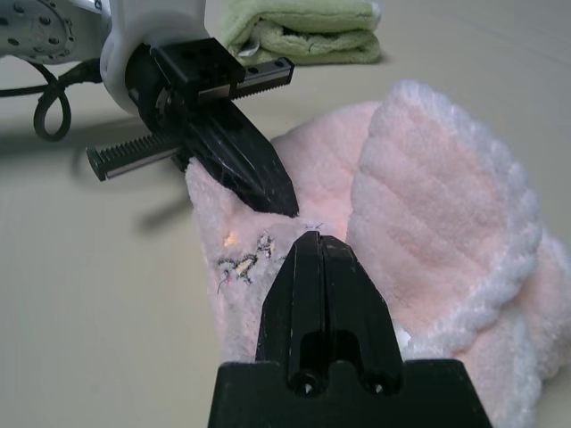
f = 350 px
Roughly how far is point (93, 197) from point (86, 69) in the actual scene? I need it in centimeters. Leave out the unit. 8.3
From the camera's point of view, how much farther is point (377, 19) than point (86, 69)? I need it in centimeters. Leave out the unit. 13.6
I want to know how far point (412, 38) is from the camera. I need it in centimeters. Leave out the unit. 44.2
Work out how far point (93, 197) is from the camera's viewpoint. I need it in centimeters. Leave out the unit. 22.9
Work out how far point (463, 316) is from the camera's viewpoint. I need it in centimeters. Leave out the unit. 10.8
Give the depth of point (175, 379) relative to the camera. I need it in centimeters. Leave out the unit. 14.9
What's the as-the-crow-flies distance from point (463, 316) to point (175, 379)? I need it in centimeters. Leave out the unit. 11.5
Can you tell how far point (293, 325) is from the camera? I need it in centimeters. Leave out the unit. 8.0
